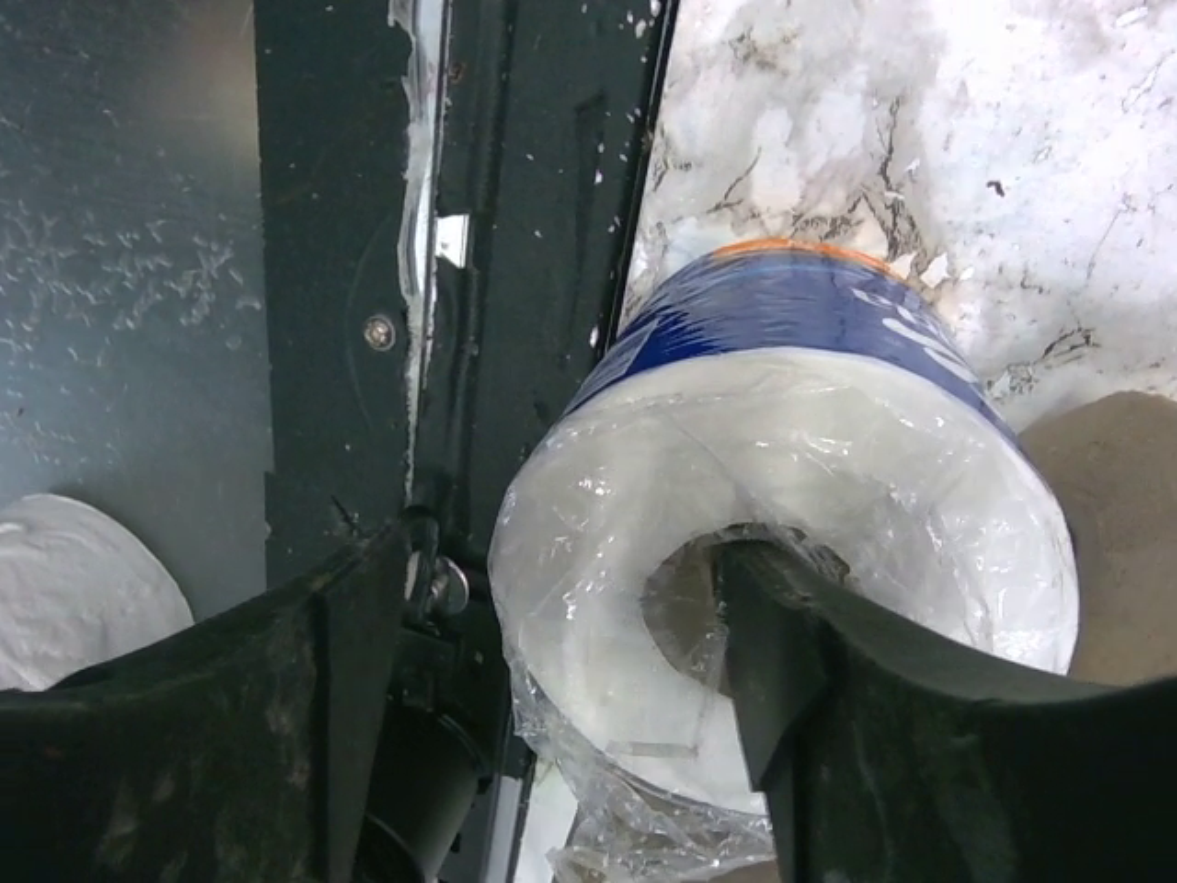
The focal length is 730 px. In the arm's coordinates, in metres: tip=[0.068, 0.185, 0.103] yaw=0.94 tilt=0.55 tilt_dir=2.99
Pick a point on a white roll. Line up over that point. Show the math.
White roll: at (87, 596)
Going straight down, the gripper lands at: (558, 533)
Error right in the image ≈ -0.222 m
Error up in the image ≈ -0.094 m
Image right, in the arm's axes = (cos(yaw), sin(yaw)) = (cos(0.94), sin(0.94)) = (0.590, 0.808)
Image up, in the arm's axes = (-sin(yaw), cos(yaw)) = (-0.808, 0.590)
Move = error right · image right + error up · image up = -0.222 · (0.590, 0.808) + (-0.094) · (-0.808, 0.590) = (-0.055, -0.235) m
Target = tip + move = (0.068, 0.185) + (-0.055, -0.235) = (0.013, -0.050) m
Distance to move = √((-0.055)² + (-0.235)²) = 0.241 m
Lined up already (within 0.02 m)? 0.241 ≥ 0.02, so no
